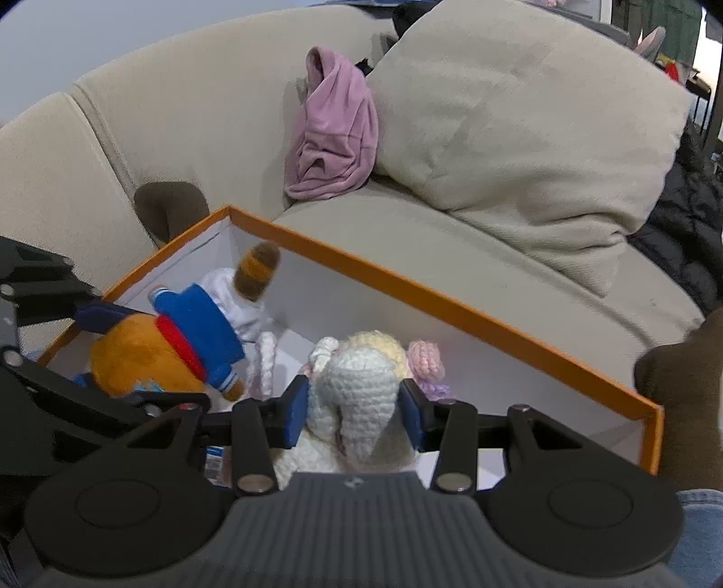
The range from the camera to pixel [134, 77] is 10.9 in.
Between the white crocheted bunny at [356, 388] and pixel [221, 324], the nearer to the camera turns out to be the white crocheted bunny at [356, 388].
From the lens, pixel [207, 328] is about 6.3 in away.
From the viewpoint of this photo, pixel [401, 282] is 6.7 in away.
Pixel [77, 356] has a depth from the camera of 6.4 in.
